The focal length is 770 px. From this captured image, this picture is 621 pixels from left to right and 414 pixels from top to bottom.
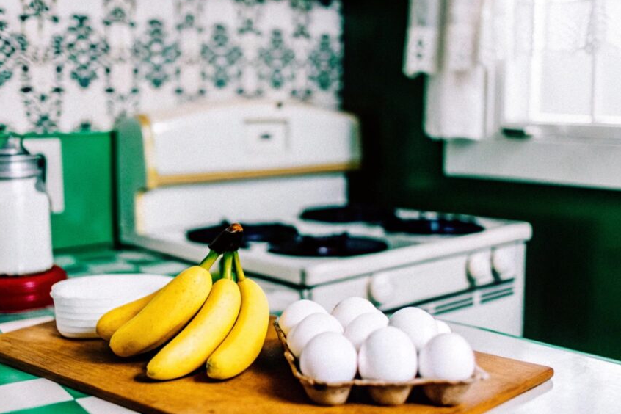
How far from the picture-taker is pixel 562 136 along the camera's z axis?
2045 mm

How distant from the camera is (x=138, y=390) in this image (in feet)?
2.98

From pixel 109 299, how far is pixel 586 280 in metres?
1.37

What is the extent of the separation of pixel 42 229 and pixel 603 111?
4.62ft

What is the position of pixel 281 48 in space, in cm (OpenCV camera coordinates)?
(-9, -49, 236)

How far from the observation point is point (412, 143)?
2391mm

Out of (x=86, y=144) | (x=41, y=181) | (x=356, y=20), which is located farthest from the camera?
(x=356, y=20)

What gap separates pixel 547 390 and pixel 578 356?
16 centimetres

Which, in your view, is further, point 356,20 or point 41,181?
point 356,20

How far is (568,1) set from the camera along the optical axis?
189 centimetres

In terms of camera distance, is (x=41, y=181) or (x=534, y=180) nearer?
(x=41, y=181)

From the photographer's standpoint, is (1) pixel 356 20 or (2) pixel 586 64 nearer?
(2) pixel 586 64

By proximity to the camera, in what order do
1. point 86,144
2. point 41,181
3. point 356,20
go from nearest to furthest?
point 41,181
point 86,144
point 356,20

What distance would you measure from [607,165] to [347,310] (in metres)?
1.19

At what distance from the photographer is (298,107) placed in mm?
2247

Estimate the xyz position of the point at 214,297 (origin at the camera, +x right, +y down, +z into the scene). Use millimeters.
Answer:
(-125, 118, 995)

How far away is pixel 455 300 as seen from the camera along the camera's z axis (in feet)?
6.00

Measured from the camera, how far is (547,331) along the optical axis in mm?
2119

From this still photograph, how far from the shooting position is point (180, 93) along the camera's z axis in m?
2.12

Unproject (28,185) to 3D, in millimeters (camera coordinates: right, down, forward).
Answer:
(-533, -41, 1443)

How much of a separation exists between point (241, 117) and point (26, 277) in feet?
2.81

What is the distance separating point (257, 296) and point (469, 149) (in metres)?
1.34

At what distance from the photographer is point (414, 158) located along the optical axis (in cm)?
240
